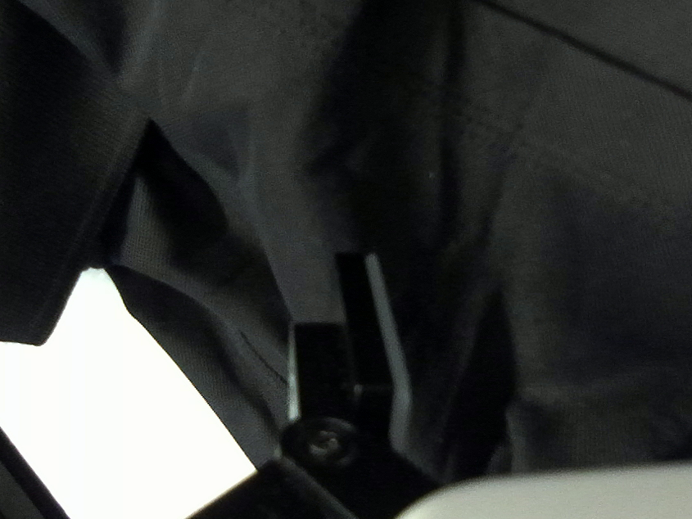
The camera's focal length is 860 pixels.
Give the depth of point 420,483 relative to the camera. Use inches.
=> 4.0 inches
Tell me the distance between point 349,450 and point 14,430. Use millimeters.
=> 224 millimeters
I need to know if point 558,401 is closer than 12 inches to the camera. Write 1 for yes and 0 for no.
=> 1
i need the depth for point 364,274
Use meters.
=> 0.138 meters
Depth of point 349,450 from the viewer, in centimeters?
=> 10.5 centimeters
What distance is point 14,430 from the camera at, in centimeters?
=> 29.2 centimeters
